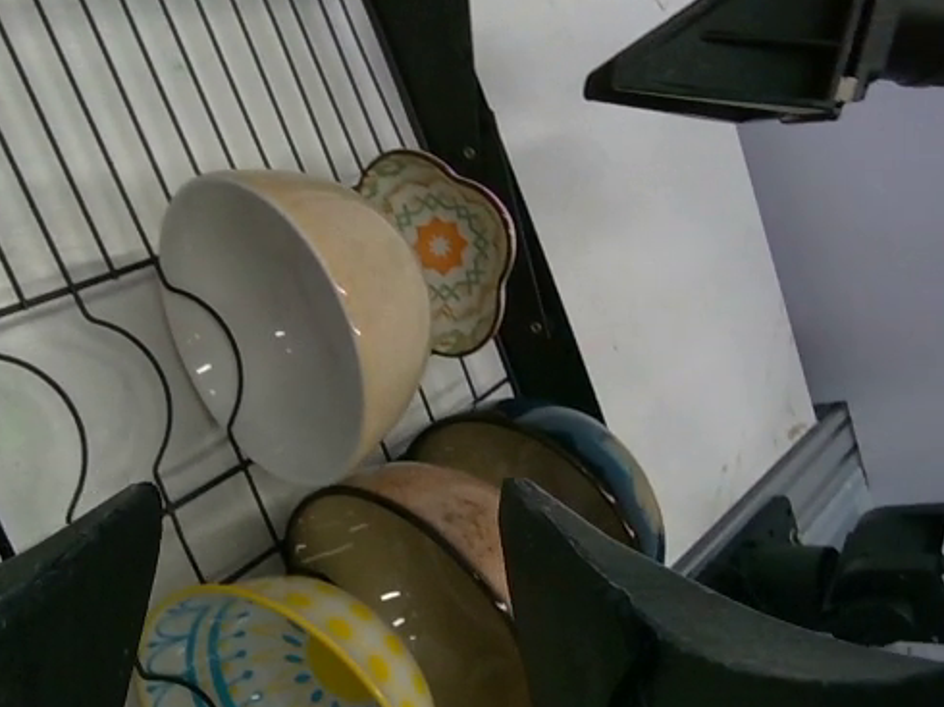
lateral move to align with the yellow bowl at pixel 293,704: 2.3 cm to the left
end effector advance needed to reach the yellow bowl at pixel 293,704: 1.7 cm
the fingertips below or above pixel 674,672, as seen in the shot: above
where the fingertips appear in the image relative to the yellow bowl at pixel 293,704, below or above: above
